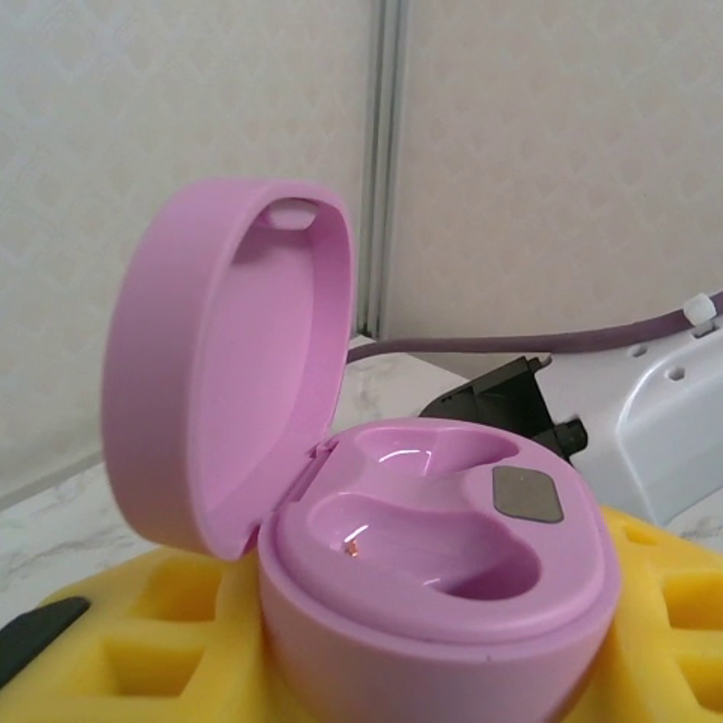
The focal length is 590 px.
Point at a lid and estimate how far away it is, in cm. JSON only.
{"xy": [232, 323], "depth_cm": 7.2}
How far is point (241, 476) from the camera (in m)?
0.075
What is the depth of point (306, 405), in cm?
9.5
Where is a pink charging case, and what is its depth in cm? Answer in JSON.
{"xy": [440, 568], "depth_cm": 6.7}
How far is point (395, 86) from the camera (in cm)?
77.8
